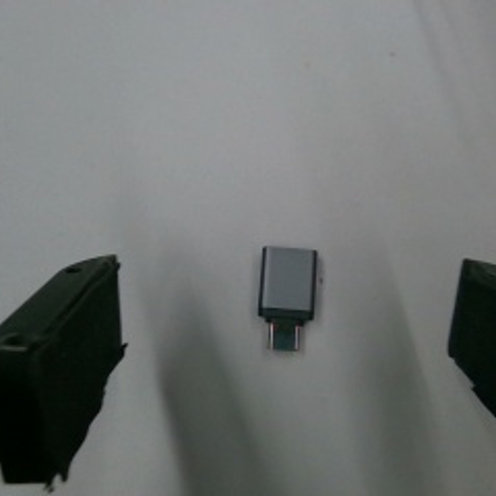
i need the depth for the adapter
Answer:
0.118 m.
gripper aperture needed for the adapter?
Answer:
0.014 m.
How long does the adapter measure from end to end?
Answer:
0.027 m.
